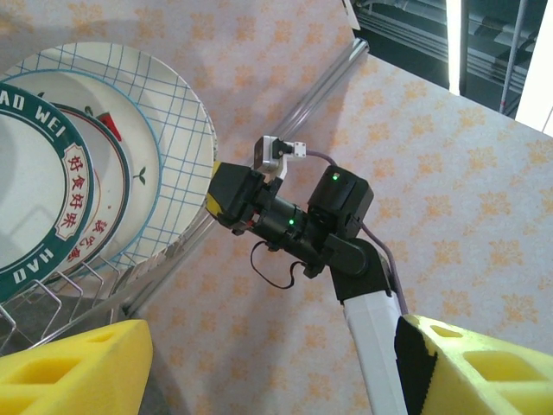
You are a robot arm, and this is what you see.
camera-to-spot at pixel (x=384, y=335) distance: 34 centimeters.
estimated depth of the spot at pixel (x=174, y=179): 37 centimeters.
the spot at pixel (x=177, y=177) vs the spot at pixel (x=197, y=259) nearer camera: The spot at pixel (x=177, y=177).
